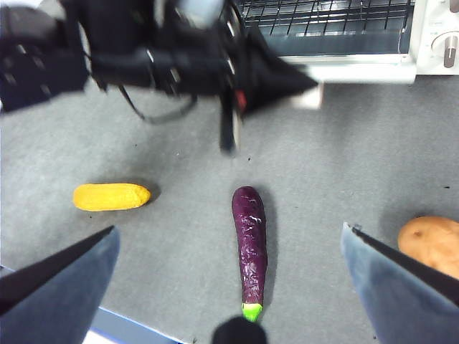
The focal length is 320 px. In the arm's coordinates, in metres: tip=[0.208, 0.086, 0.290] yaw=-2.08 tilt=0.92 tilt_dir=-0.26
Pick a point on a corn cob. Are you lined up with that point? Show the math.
Corn cob: pixel (111, 196)
Going straight down, the gripper lands at: (307, 311)
Offset right in the picture ≈ -0.267 m
Offset up in the picture ≈ 0.158 m
Picture right, in the arm's axes = (cos(yaw), sin(yaw)) = (cos(-2.08), sin(-2.08)) = (-0.487, -0.873)
Picture up, in the arm's axes = (-sin(yaw), cos(yaw)) = (0.873, -0.487)
Move = offset right × picture right + offset up × picture up = -0.267 × (-0.487, -0.873) + 0.158 × (0.873, -0.487) = (0.268, 0.156) m
Goal = tip + move = (0.208, 0.086) + (0.268, 0.156) = (0.476, 0.242) m
Distance to move = √(0.268² + 0.156²) = 0.310 m
Lined up (within 0.02 m)? 0.310 ≥ 0.02, so no
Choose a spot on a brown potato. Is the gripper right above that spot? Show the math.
Brown potato: pixel (431, 244)
Going straight down, the gripper lands at: (307, 311)
Offset right in the picture ≈ 0.125 m
Offset up in the picture ≈ 0.048 m
Picture right, in the arm's axes = (cos(yaw), sin(yaw)) = (cos(-2.08), sin(-2.08)) = (-0.487, -0.873)
Picture up, in the arm's axes = (-sin(yaw), cos(yaw)) = (0.873, -0.487)
Move = offset right × picture right + offset up × picture up = 0.125 × (-0.487, -0.873) + 0.048 × (0.873, -0.487) = (-0.019, -0.133) m
Goal = tip + move = (0.208, 0.086) + (-0.019, -0.133) = (0.189, -0.047) m
Distance to move = √((-0.019)² + (-0.133)²) = 0.134 m
Lined up (within 0.02 m)? 0.134 ≥ 0.02, so no
